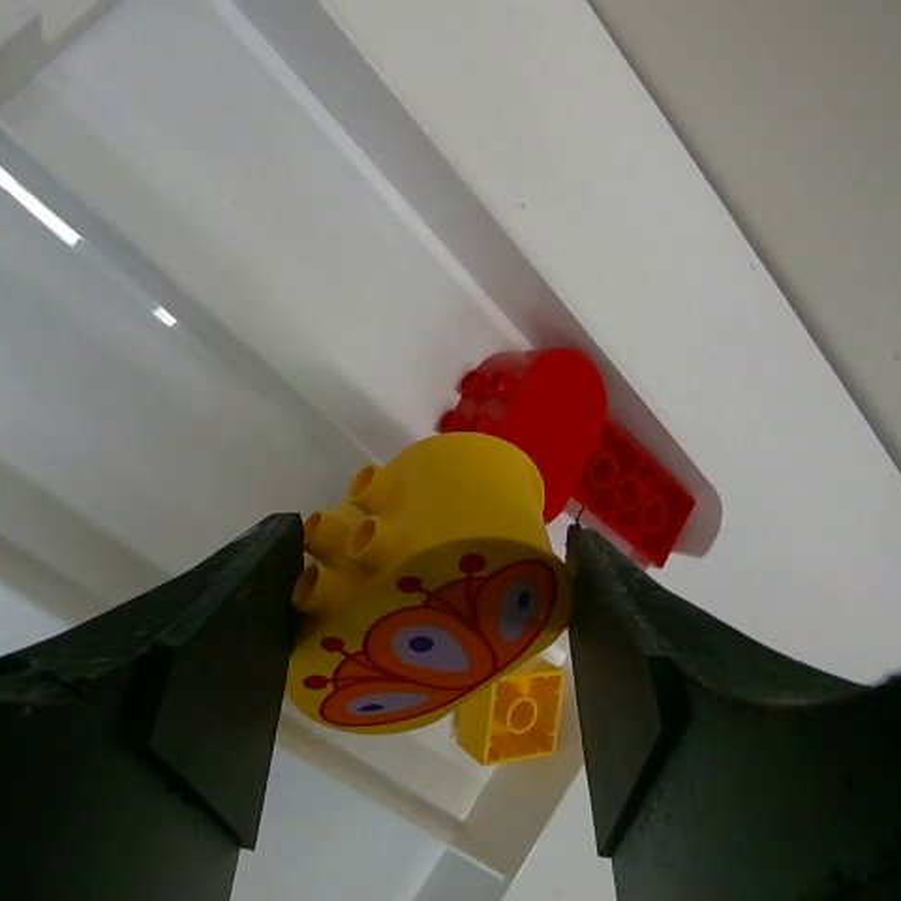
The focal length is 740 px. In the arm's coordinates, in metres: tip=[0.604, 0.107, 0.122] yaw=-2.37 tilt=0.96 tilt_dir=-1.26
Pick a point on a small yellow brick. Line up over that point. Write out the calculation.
Small yellow brick: pixel (511, 717)
Going straight down, the gripper lands at: (431, 539)
Error right in the picture ≈ 0.079 m
Error up in the picture ≈ -0.082 m
Picture right, in the arm's axes = (cos(yaw), sin(yaw)) = (cos(-2.37), sin(-2.37)) = (-0.717, -0.697)
Picture up, in the arm's axes = (-sin(yaw), cos(yaw)) = (0.697, -0.717)
Move = error right · picture right + error up · picture up = 0.079 · (-0.717, -0.697) + (-0.082) · (0.697, -0.717) = (-0.114, 0.004) m
Goal = tip + move = (0.604, 0.107) + (-0.114, 0.004) = (0.490, 0.111) m
Distance to move = √((-0.114)² + 0.004²) = 0.114 m
Lined up before the move (within 0.02 m)? 0.114 ≥ 0.02, so no
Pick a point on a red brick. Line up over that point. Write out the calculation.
Red brick: pixel (635, 498)
Going straight down, the gripper lands at: (431, 539)
Error right in the picture ≈ 0.131 m
Error up in the picture ≈ -0.006 m, ignoring height (the point only appears above the landing spot because of the viewpoint)
Picture right, in the arm's axes = (cos(yaw), sin(yaw)) = (cos(-2.37), sin(-2.37)) = (-0.717, -0.697)
Picture up, in the arm's axes = (-sin(yaw), cos(yaw)) = (0.697, -0.717)
Move = error right · picture right + error up · picture up = 0.131 · (-0.717, -0.697) + (-0.006) · (0.697, -0.717) = (-0.098, -0.087) m
Goal = tip + move = (0.604, 0.107) + (-0.098, -0.087) = (0.506, 0.020) m
Distance to move = √((-0.098)² + (-0.087)²) = 0.131 m
Lined up before the move (within 0.02 m)? 0.131 ≥ 0.02, so no
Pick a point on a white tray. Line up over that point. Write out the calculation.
White tray: pixel (141, 376)
Going straight down, the gripper lands at: (431, 539)
Error right in the picture ≈ -0.039 m
Error up in the picture ≈ 0.036 m
Picture right, in the arm's axes = (cos(yaw), sin(yaw)) = (cos(-2.37), sin(-2.37)) = (-0.717, -0.697)
Picture up, in the arm's axes = (-sin(yaw), cos(yaw)) = (0.697, -0.717)
Move = error right · picture right + error up · picture up = -0.039 · (-0.717, -0.697) + 0.036 · (0.697, -0.717) = (0.053, 0.001) m
Goal = tip + move = (0.604, 0.107) + (0.053, 0.001) = (0.657, 0.108) m
Distance to move = √(0.053² + 0.001²) = 0.053 m
Lined up before the move (within 0.02 m)? 0.053 ≥ 0.02, so no
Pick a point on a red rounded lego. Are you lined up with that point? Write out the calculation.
Red rounded lego: pixel (537, 404)
Going straight down, the gripper lands at: (431, 539)
Error right in the picture ≈ 0.075 m
Error up in the picture ≈ 0.029 m
Picture right, in the arm's axes = (cos(yaw), sin(yaw)) = (cos(-2.37), sin(-2.37)) = (-0.717, -0.697)
Picture up, in the arm's axes = (-sin(yaw), cos(yaw)) = (0.697, -0.717)
Move = error right · picture right + error up · picture up = 0.075 · (-0.717, -0.697) + 0.029 · (0.697, -0.717) = (-0.034, -0.073) m
Goal = tip + move = (0.604, 0.107) + (-0.034, -0.073) = (0.570, 0.034) m
Distance to move = √((-0.034)² + (-0.073)²) = 0.081 m
Lined up (within 0.02 m)? 0.081 ≥ 0.02, so no
